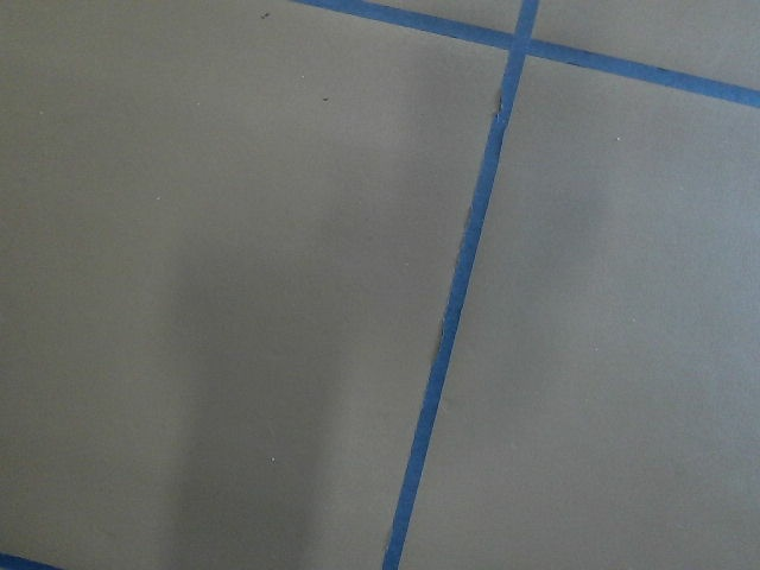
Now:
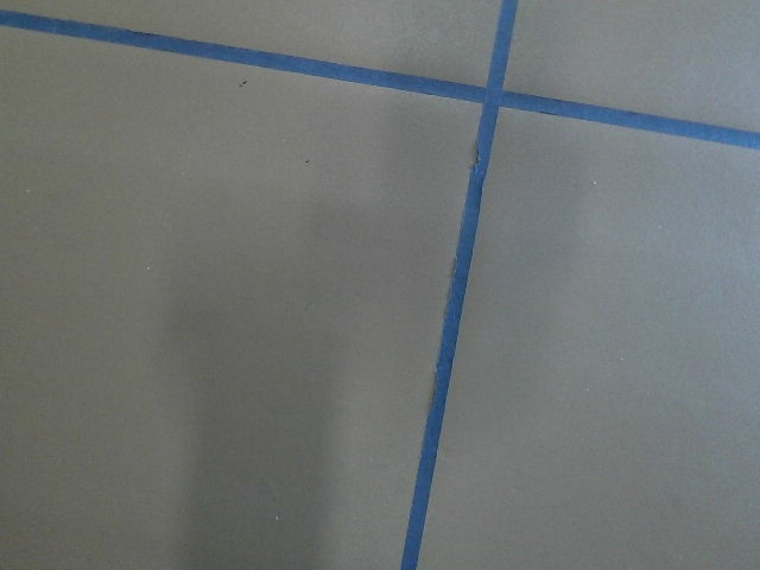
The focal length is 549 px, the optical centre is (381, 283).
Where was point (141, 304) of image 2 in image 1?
[149, 235]
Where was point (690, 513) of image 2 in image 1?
[691, 481]
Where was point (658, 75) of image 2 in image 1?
[691, 32]
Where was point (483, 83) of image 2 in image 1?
[511, 30]
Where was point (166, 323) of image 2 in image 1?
[174, 256]
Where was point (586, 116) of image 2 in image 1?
[614, 70]
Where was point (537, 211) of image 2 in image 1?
[557, 165]
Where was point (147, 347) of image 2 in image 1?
[153, 279]
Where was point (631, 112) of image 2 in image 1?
[660, 68]
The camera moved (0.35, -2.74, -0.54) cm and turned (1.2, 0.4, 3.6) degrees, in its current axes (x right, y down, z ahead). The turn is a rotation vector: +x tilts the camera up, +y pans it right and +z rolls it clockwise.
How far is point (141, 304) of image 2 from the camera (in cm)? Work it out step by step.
Match in image 1: (149, 235)
Lens distortion: small
Corrected for the turn = (149, 235) rotated by (-1.2, -0.4, -3.6) degrees = (143, 261)
Disparity in y = 261 - 304 = -43 px
Pixels from centre = 261 - 283 = -22 px
Depth = (focal length * move down - pixels from centre * move ahead) / disparity = (549 * (-2.74) - (-22) * (-0.54)) / (-43) = (-1504.26 - 11.88) / (-43) = -1516.14 / (-43) = 35.3 cm
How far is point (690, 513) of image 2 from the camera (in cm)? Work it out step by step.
Match in image 1: (691, 481)
Lens distortion: small
Corrected for the turn = (691, 481) rotated by (-1.2, -0.4, -3.6) degrees = (700, 473)
Disparity in y = 473 - 513 = -40 px
Pixels from centre = 473 - 283 = 190 px
Depth = (focal length * move down - pixels from centre * move ahead) / disparity = (549 * (-2.74) - 190 * (-0.54)) / (-40) = (-1504.26 - (-102.6)) / (-40) = -1401.66 / (-40) = 35.0 cm
